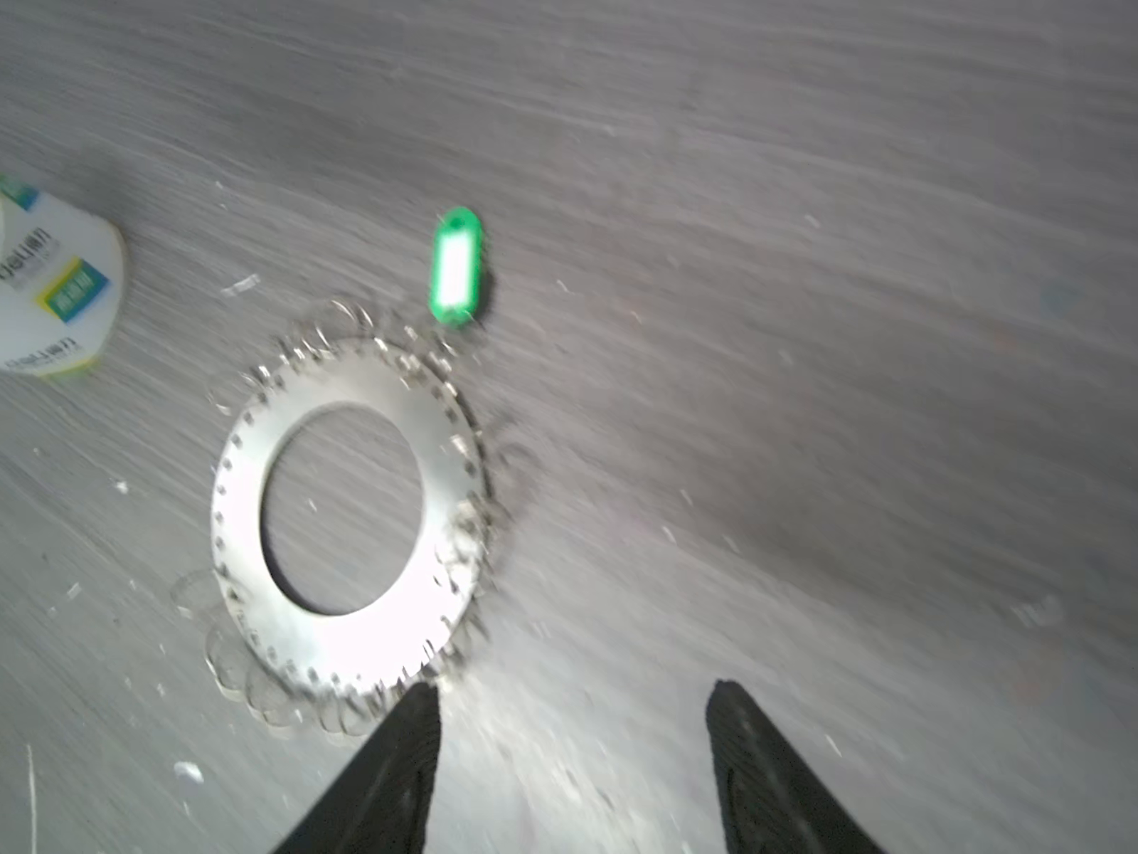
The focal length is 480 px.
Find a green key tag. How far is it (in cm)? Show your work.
Pixel: (458, 244)
Opposite edges: (453, 325), (459, 208)
Size in pixels = √((459 - 453)² + (325 - 208)²) = 117 px
Actual size ≈ 4.9 cm
Depth = focal length × actual size / size in pixels = 480 × 4.9 / 117 = 20.1 cm
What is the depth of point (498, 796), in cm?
18.0
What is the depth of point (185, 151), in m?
0.26
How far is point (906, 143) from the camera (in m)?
0.17
